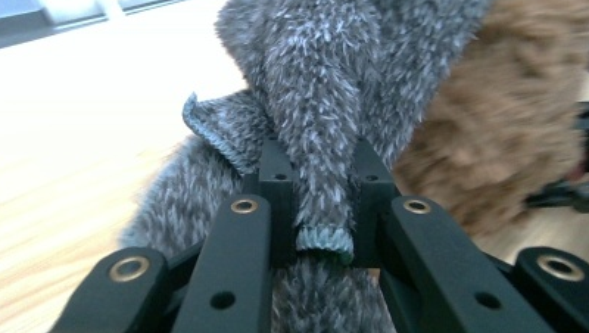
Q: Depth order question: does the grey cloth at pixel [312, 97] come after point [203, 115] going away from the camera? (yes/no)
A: no
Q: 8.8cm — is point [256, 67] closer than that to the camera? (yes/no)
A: no
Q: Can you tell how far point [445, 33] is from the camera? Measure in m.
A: 0.107m
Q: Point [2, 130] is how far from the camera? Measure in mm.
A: 265mm
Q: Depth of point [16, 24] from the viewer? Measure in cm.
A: 129.6cm
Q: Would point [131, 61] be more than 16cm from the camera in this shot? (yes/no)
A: yes
